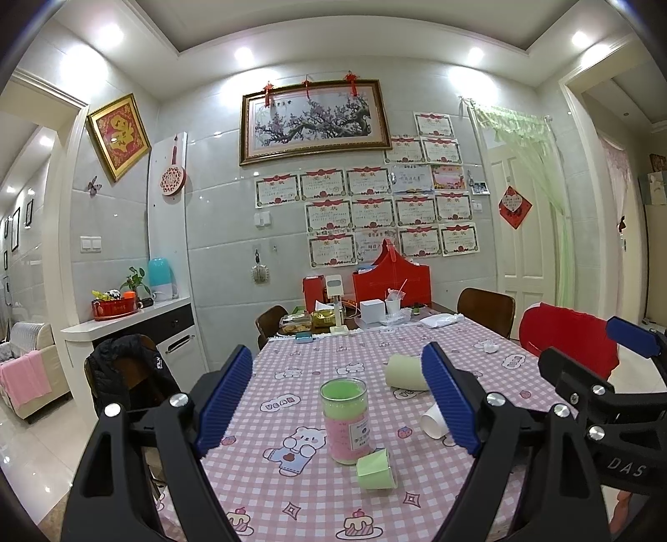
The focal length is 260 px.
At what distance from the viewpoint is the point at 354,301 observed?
4.935 feet

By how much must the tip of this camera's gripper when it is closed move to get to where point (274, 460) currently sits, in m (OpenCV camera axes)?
(-0.101, 0.268, 0.209)

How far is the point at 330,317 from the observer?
1123 mm

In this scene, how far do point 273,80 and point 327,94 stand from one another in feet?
1.41

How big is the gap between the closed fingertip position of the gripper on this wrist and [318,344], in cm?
81.7

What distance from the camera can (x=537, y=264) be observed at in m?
1.86

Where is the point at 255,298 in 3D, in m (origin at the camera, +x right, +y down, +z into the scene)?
(-0.493, 0.125, 1.540)

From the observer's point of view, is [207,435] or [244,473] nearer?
[207,435]

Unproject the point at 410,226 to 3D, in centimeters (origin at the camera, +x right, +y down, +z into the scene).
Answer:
(45.9, -32.0, 150.8)

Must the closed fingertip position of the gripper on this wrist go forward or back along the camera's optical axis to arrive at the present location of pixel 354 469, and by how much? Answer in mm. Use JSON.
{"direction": "forward", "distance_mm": 182}

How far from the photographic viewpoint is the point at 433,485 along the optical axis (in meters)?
0.25

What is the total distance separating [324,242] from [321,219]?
13.4 centimetres

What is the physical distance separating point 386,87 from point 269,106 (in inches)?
32.40

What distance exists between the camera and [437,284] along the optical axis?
1538mm

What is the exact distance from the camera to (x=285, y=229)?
150.7 centimetres

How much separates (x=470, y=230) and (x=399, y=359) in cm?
131.6

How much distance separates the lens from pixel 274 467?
32.3 centimetres

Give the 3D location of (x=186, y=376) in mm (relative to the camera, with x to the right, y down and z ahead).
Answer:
(-909, 596, 1300)

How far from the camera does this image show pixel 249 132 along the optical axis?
1.43 m

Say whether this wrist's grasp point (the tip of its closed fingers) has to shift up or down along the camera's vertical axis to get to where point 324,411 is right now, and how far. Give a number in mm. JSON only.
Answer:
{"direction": "down", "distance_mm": 153}

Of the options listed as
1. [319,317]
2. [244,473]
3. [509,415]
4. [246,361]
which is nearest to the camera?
[509,415]

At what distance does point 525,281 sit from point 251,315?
7.950 feet

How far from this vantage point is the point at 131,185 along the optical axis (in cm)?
126.8

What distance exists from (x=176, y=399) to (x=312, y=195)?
1523 mm

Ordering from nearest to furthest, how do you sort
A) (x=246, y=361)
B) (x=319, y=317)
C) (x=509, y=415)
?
(x=509, y=415) < (x=246, y=361) < (x=319, y=317)

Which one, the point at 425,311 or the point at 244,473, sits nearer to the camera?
the point at 244,473

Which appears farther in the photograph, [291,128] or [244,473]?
[291,128]
